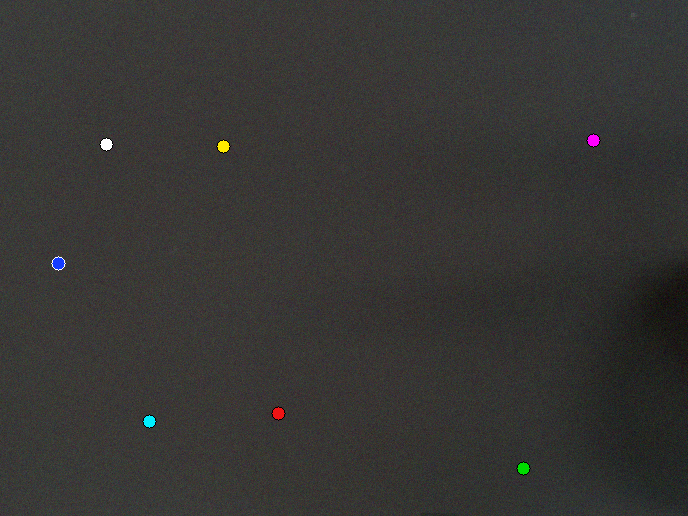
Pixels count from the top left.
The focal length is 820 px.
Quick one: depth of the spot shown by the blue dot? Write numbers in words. Fifty-one centimetres.
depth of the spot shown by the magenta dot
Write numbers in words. Fifty-three centimetres.
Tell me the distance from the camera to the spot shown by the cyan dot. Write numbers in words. Fifty-six centimetres.
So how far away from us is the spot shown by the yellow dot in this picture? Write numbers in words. Fifty centimetres.
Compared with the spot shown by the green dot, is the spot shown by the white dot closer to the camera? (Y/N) Y.
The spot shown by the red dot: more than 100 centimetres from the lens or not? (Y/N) N.
